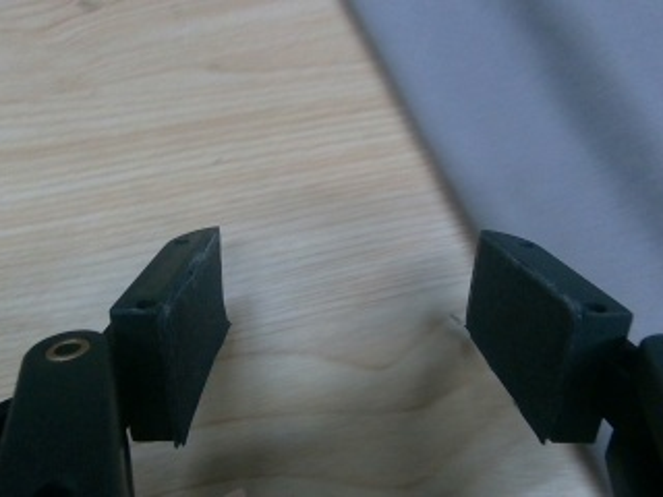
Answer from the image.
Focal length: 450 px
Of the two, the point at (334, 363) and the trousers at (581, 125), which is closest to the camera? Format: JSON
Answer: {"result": "point at (334, 363)"}
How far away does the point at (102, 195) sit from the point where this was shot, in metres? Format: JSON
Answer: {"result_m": 0.124}
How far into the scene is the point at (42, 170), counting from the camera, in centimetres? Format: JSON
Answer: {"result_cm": 12.7}
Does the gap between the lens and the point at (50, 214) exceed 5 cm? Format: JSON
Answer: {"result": true}
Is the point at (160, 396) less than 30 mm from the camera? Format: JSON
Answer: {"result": false}
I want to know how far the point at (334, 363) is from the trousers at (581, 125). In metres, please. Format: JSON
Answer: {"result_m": 0.109}
